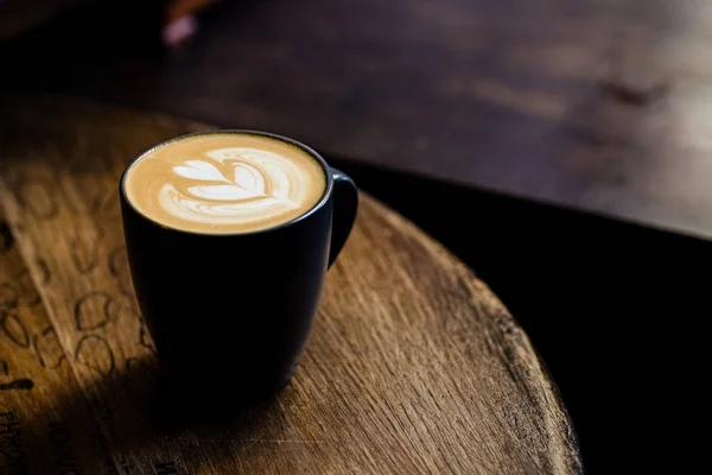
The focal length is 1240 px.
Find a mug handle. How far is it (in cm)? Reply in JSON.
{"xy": [342, 211], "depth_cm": 53.0}
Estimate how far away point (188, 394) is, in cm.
52.9
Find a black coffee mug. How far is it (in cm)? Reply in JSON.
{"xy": [237, 290], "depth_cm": 48.0}
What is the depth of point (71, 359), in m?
0.55
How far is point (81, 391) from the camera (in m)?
0.53
